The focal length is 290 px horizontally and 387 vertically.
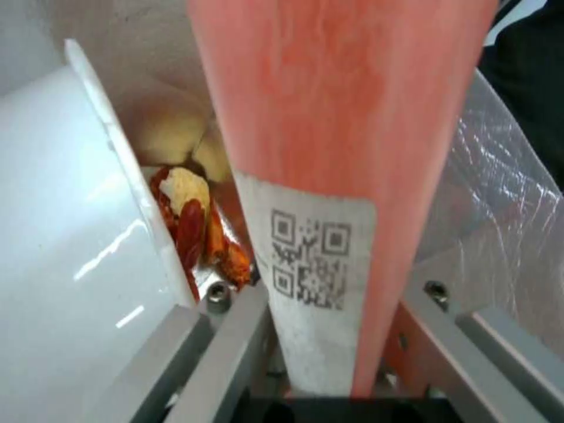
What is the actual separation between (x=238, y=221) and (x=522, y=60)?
1.929ft

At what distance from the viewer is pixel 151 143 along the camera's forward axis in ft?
1.033

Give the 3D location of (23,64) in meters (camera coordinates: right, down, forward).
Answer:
(-0.168, -0.071, 0.184)

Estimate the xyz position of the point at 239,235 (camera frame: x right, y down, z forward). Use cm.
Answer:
(-5.4, 2.3, 36.4)

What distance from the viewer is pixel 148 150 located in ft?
1.053

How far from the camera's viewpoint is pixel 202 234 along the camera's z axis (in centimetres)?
33.7

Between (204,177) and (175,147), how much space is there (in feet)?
0.154

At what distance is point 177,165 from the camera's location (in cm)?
36.2

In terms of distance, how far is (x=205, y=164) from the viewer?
36.4 centimetres

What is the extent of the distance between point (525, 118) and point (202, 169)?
0.593m

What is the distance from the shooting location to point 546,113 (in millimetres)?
508

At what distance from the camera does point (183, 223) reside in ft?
1.063

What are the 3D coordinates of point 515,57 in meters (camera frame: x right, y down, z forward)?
(0.455, -0.224, 0.548)

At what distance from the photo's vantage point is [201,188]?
34.9cm

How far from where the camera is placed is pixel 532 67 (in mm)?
520
